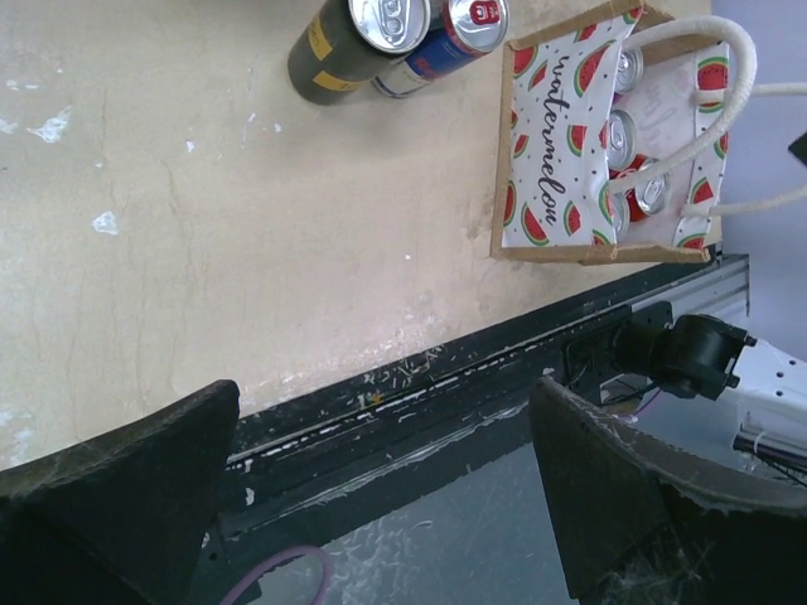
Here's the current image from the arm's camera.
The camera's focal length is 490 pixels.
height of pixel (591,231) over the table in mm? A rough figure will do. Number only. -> 132
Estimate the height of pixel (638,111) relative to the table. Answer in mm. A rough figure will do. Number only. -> 70
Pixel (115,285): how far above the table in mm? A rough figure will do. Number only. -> 0
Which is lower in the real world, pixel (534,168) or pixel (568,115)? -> pixel (534,168)
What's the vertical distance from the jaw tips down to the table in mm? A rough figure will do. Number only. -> 294
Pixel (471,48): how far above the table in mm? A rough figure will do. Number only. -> 134
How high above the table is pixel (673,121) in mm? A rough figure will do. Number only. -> 105
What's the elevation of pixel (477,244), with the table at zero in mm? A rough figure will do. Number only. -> 0
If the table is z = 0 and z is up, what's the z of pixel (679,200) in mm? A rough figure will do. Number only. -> 118
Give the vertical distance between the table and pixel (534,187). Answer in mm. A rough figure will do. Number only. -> 62
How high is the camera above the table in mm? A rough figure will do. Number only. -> 425
